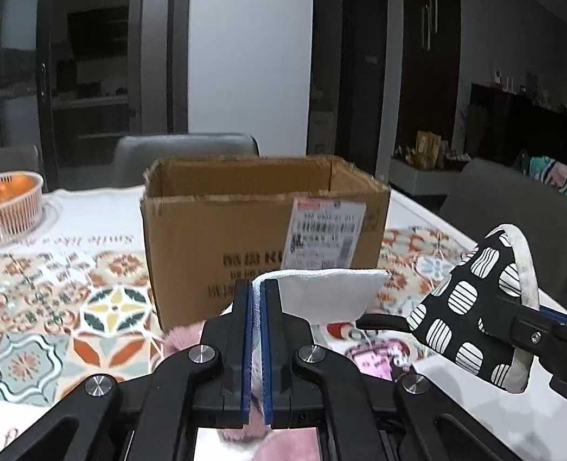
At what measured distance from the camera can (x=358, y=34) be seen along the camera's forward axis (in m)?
2.980

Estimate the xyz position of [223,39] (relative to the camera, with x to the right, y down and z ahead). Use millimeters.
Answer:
(-258, -859, 1311)

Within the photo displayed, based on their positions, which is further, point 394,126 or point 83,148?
point 83,148

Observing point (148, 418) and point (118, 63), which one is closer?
point (148, 418)

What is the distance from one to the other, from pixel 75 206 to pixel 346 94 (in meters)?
3.379

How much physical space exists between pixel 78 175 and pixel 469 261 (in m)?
3.306

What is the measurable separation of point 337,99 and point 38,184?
11.844ft

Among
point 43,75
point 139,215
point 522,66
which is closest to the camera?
point 139,215

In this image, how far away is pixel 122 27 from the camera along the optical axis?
2.693 m

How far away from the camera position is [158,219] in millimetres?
263

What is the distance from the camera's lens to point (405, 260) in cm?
49.6

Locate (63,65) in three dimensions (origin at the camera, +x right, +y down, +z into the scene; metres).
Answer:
(-2.364, -1.755, 2.712)

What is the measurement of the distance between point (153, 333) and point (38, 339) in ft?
0.446

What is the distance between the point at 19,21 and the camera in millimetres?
1027

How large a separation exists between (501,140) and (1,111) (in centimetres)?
402.4

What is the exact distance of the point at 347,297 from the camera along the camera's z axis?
0.141m

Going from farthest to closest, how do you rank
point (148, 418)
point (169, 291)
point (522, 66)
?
1. point (522, 66)
2. point (169, 291)
3. point (148, 418)

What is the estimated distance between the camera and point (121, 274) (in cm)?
41.3

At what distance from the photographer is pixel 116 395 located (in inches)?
2.48

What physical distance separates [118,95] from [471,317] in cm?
352.8

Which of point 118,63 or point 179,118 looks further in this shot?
point 118,63

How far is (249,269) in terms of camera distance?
306 millimetres

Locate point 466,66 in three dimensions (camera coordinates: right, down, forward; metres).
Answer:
(1.738, -1.462, 2.488)
